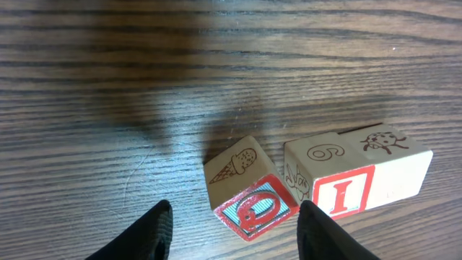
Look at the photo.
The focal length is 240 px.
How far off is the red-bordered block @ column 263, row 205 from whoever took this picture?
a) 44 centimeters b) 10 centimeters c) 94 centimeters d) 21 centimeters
b) 10 centimeters
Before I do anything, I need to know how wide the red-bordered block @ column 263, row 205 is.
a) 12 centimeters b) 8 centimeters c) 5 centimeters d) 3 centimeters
d) 3 centimeters
